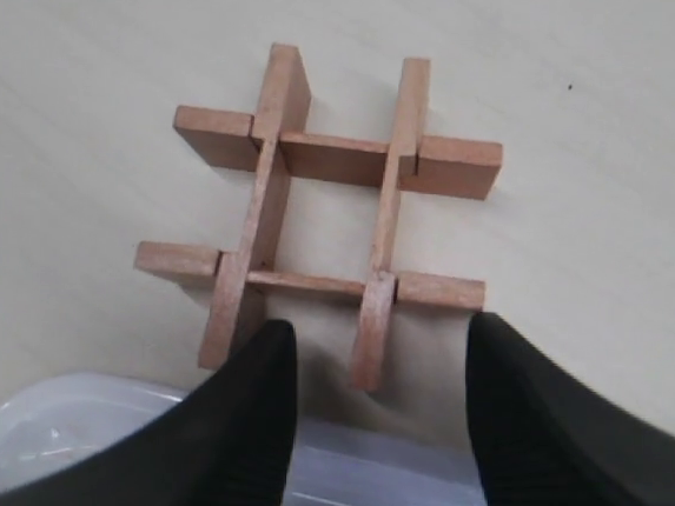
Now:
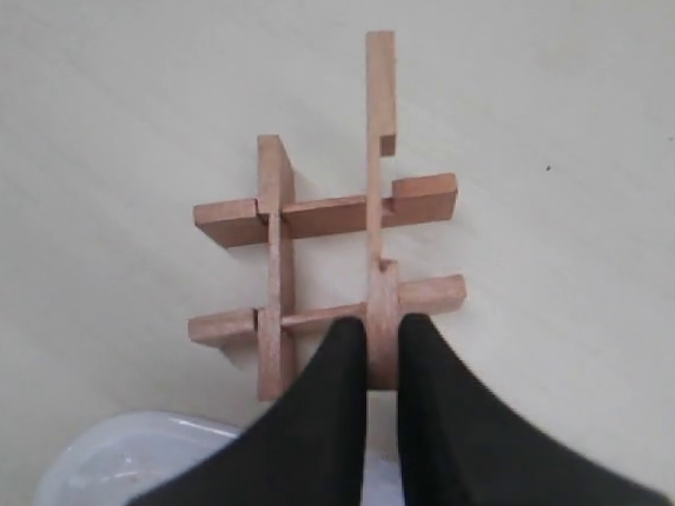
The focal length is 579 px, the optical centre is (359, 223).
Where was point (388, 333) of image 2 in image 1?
moved
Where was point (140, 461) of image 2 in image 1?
[74, 435]
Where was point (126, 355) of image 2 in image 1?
[57, 309]
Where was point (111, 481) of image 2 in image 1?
[40, 459]
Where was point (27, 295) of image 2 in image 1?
out of view
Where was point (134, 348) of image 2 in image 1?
[67, 301]
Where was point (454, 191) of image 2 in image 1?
moved
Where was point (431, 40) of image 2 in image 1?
out of view
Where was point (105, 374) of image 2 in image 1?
[32, 332]
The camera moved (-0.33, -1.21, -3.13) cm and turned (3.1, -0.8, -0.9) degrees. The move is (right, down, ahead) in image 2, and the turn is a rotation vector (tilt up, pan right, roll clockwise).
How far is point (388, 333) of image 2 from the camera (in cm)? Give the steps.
Match in image 1: it moved, so can't triangulate
Depth by eye ≈ 11.2 cm
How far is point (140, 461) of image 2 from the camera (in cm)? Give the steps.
Match in image 1: (74, 435)
Lens distortion: small
Corrected for the turn = (74, 435) rotated by (-3.1, 0.8, 0.9) degrees = (74, 465)
Parallax in x = 74 - 140 = -66 px
Pixels from centre = 74 - 359 = -285 px
Depth = (focal length * move right - pixels from centre * move ahead) / parallax = (579 * (-0.33) - (-285) * (-3.13)) / (-66) = (-191.07 - 892.05) / (-66) = -1083.12 / (-66) = 16.4 cm
